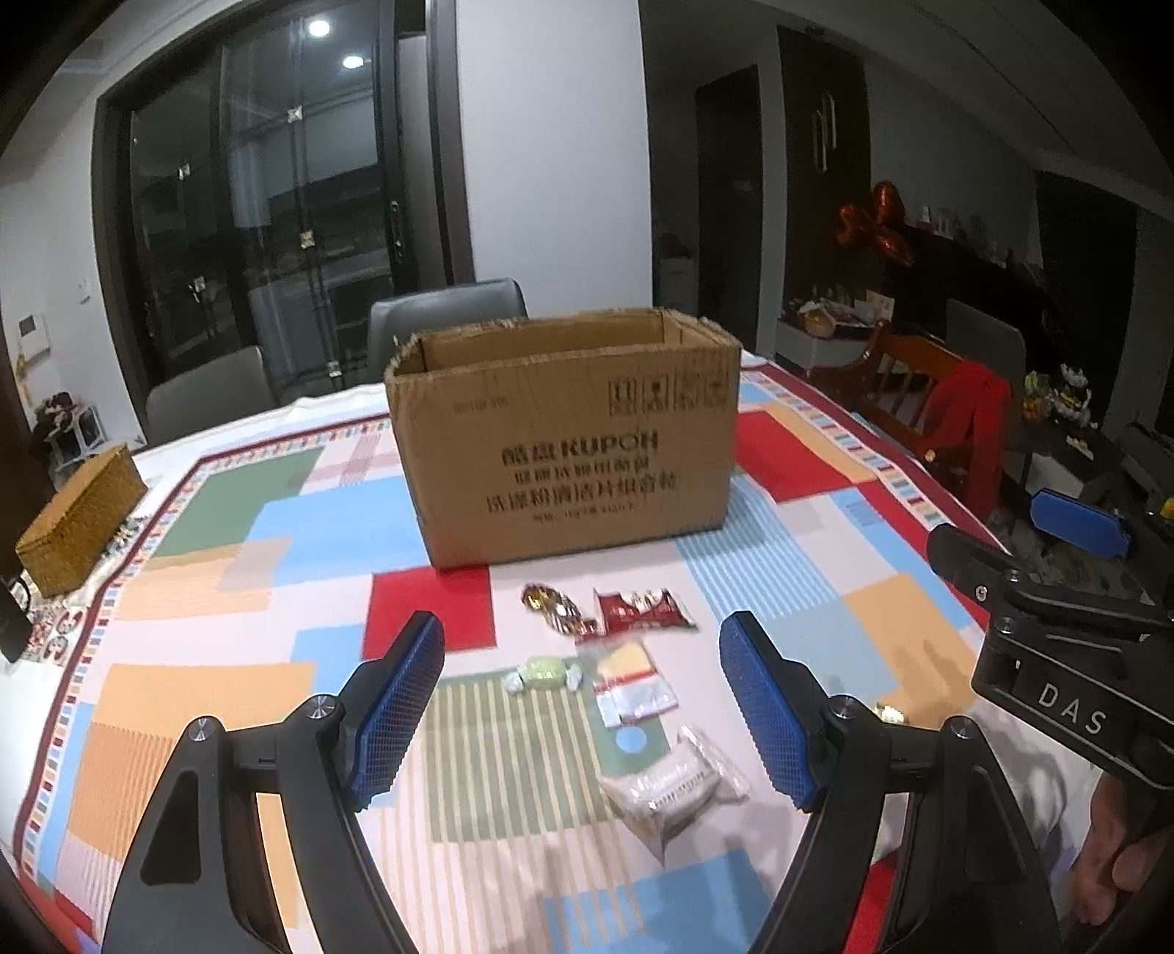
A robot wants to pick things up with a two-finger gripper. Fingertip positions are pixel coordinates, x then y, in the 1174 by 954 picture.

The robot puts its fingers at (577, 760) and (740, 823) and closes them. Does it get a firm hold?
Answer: Yes

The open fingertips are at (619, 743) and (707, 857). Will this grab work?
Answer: Yes

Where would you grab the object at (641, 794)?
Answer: [[611, 842], [732, 741]]

